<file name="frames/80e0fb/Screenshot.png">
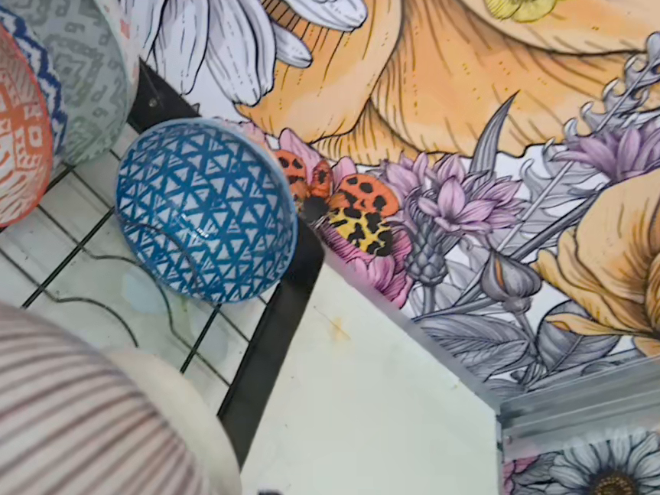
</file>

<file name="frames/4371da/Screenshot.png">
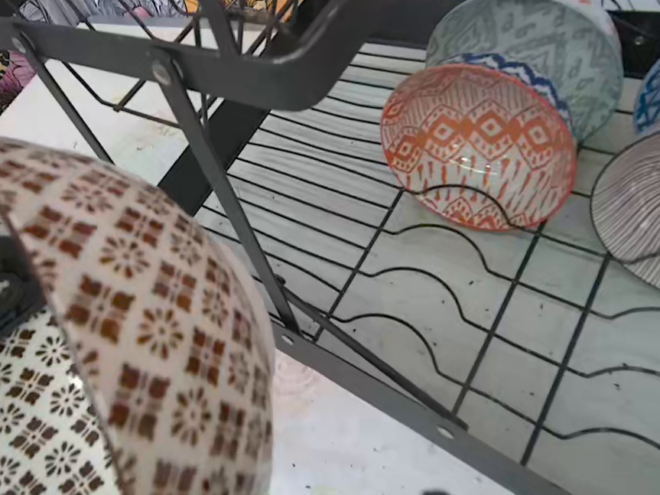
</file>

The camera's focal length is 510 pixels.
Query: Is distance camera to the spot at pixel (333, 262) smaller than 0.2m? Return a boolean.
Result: false
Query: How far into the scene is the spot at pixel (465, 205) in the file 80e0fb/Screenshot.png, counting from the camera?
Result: 0.465m
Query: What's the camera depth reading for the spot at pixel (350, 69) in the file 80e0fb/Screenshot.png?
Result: 0.401m
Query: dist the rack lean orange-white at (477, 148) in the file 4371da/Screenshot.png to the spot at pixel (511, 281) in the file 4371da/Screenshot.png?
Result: 0.095m
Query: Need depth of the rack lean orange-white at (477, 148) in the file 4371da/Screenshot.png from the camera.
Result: 0.389m
